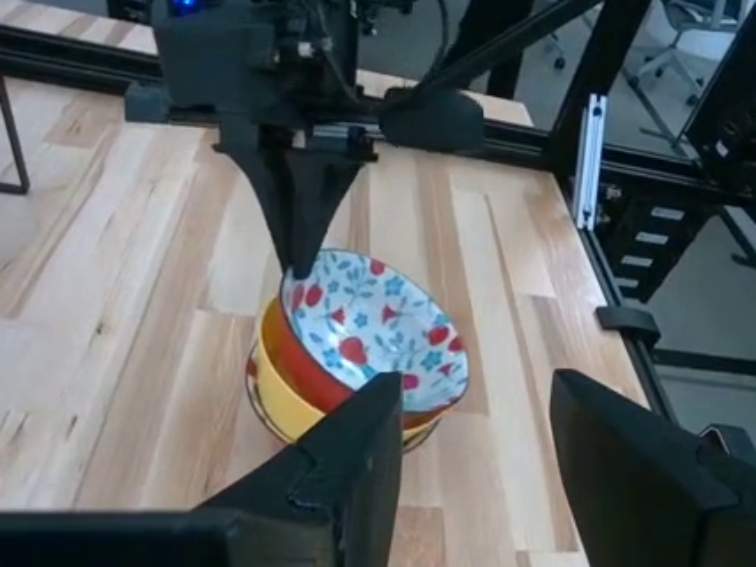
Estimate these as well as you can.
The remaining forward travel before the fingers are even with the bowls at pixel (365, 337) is 0.244 m.
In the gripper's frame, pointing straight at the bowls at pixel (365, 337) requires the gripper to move down.
